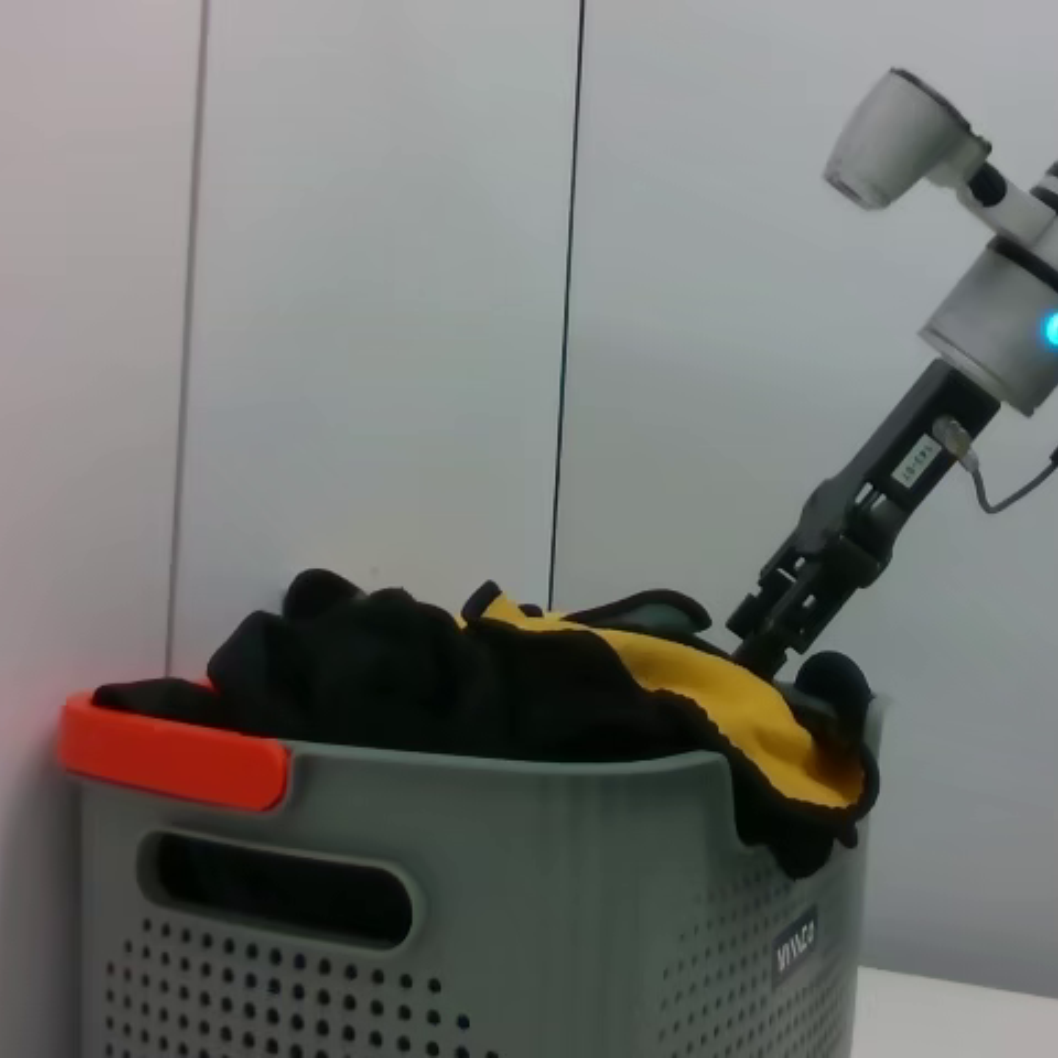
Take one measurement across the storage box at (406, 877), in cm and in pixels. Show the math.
Real span ≈ 33.4 cm
Edges: (80, 877), (862, 877)
Apparent span = 862 - 80 = 782 px
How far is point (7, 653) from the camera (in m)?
0.499
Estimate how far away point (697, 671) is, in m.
0.537
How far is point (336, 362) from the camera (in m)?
0.696
